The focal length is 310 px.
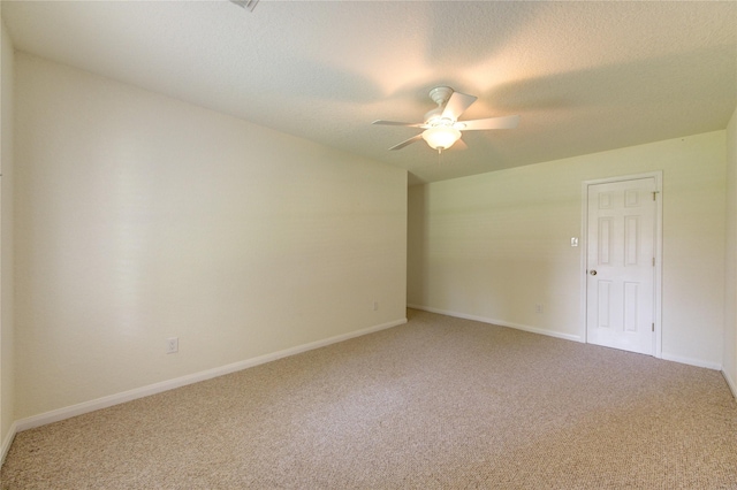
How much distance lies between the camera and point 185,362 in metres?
2.58

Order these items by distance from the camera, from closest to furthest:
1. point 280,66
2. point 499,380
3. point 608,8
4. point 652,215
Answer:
1. point 608,8
2. point 280,66
3. point 499,380
4. point 652,215

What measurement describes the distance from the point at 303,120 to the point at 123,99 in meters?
1.31

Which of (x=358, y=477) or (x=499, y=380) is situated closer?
(x=358, y=477)

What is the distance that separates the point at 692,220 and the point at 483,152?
6.97ft

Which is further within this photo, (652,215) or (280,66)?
(652,215)

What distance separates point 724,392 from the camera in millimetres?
2479

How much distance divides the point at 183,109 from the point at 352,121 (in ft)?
4.55

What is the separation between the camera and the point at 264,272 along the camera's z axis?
3.06 m

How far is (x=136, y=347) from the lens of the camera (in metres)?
2.32

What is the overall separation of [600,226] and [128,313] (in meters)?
4.75

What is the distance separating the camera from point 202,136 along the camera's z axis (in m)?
2.65

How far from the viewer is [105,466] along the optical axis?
1.64 meters

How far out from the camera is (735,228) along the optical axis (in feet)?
8.27

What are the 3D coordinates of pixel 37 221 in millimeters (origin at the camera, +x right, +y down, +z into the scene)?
(-2066, -147, 1959)

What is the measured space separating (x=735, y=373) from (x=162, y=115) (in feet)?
16.0

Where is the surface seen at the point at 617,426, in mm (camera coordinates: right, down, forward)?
(1602, 1165, 2018)

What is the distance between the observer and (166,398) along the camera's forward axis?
2.34m

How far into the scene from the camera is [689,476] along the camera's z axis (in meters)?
1.58

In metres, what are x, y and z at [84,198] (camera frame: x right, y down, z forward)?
(-1.91, -0.31, 2.12)

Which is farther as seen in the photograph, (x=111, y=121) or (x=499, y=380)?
(x=499, y=380)

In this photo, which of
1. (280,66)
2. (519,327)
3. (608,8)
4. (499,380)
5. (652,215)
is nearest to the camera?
(608,8)

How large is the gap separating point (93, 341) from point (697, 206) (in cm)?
530
